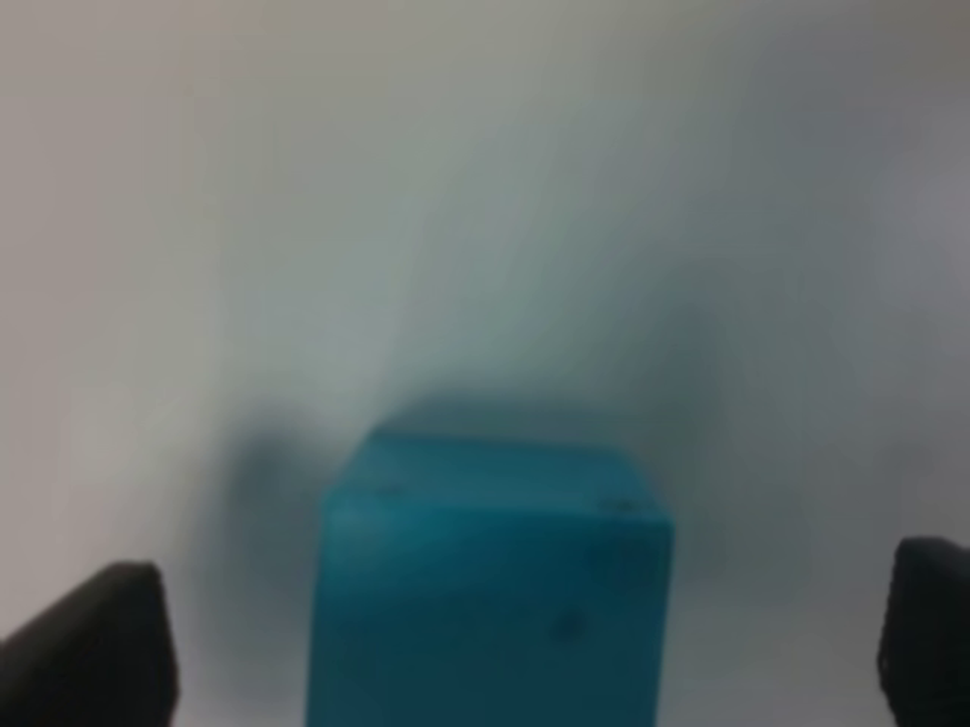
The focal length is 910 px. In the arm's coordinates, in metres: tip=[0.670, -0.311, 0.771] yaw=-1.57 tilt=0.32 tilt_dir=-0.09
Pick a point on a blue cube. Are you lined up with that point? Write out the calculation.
Blue cube: at (493, 592)
Going straight down, the gripper lands at: (517, 603)
Error right in the image ≈ -0.003 m
Error up in the image ≈ 0.005 m
Image right, in the arm's axes = (cos(yaw), sin(yaw)) = (cos(-1.57), sin(-1.57)) = (0.001, -1.000)
Image up, in the arm's axes = (-sin(yaw), cos(yaw)) = (1.000, 0.001)
Move = error right × image right + error up × image up = -0.003 × (0.001, -1.000) + 0.005 × (1.000, 0.001) = (0.005, 0.003) m
New position = tip + move = (0.670, -0.311) + (0.005, 0.003) = (0.675, -0.308) m
Distance to move = √(0.005² + 0.003²) = 0.006 m
Lined up (within 0.02 m)? 0.006 < 0.02, so yes
